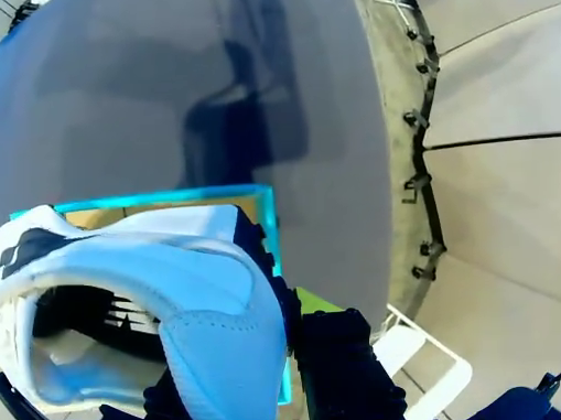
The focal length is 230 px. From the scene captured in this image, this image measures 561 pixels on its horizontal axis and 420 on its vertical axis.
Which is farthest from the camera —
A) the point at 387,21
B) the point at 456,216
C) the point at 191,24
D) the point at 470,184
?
the point at 387,21

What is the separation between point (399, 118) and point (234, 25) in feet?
3.903

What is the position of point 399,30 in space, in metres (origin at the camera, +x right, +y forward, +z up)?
(0.857, 1.118, 1.255)

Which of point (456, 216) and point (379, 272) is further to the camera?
point (456, 216)

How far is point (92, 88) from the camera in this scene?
0.894 ft

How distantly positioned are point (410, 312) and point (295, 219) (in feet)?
4.994

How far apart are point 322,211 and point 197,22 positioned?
0.399 m

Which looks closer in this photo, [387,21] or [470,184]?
[470,184]

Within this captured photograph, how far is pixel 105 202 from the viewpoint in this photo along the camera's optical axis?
181mm

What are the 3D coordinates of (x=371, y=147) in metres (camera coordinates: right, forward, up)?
(0.158, 0.369, 0.107)

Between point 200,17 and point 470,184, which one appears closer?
point 200,17

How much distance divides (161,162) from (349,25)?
0.432 metres

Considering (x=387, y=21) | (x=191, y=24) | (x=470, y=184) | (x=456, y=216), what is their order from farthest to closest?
(x=387, y=21)
(x=456, y=216)
(x=470, y=184)
(x=191, y=24)

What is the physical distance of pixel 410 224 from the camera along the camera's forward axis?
1265 millimetres

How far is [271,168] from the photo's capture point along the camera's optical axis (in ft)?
1.131

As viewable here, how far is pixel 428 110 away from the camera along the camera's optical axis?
3.988 ft

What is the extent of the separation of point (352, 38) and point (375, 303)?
20.44 inches

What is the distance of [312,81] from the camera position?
0.340 m

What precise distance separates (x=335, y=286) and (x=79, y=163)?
50.1 cm

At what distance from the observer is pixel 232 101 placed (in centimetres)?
32.3

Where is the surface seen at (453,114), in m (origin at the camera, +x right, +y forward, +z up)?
(0.926, 0.908, 0.495)

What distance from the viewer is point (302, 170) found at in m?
0.353

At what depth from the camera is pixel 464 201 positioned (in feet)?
2.994
